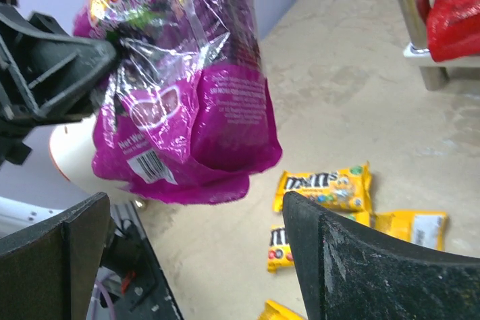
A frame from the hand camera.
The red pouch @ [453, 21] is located 31 centimetres from the end effector's fingertips.
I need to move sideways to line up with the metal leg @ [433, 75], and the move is 29 centimetres right.
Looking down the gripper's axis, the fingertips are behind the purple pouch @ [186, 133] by 3 centimetres.
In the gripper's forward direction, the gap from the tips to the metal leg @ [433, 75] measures 23 centimetres.
